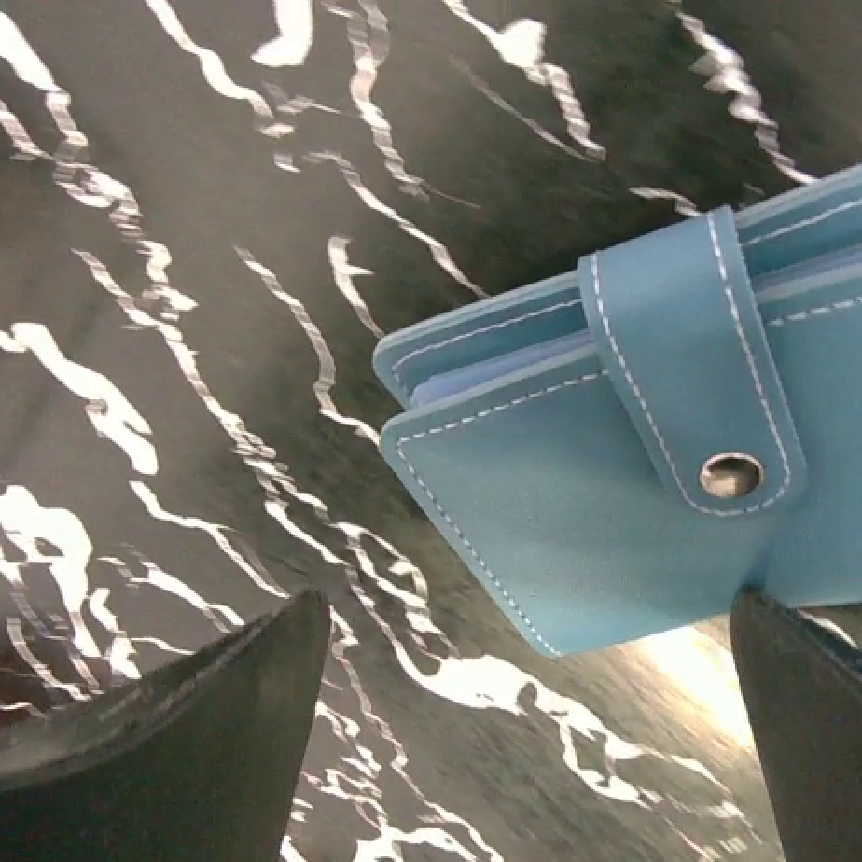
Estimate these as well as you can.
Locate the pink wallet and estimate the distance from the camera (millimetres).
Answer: no pink wallet visible
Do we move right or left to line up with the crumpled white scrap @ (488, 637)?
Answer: crumpled white scrap not found
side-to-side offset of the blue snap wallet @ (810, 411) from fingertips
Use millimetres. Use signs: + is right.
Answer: +42
